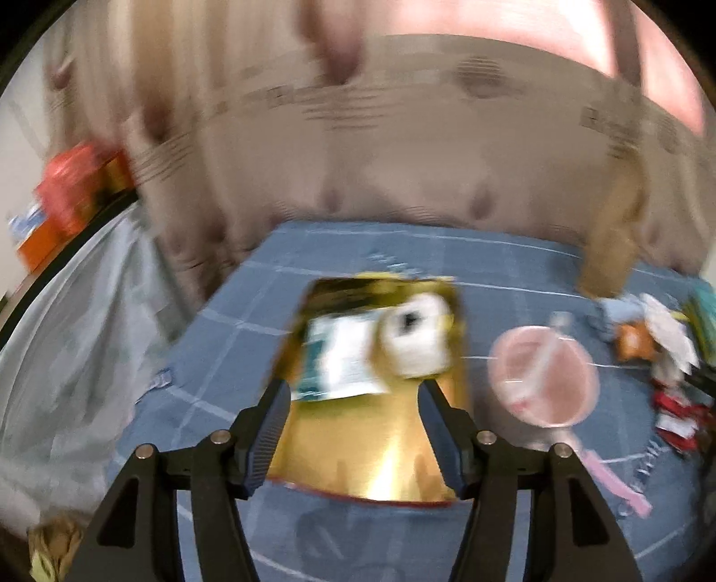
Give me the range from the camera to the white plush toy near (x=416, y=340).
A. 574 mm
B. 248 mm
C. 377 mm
B

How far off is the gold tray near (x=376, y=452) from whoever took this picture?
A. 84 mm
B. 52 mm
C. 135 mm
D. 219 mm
D

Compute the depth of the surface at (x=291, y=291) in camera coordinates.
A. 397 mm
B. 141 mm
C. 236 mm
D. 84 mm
A

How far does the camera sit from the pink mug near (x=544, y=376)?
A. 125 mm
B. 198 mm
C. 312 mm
B

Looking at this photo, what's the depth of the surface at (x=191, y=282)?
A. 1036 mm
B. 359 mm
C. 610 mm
C

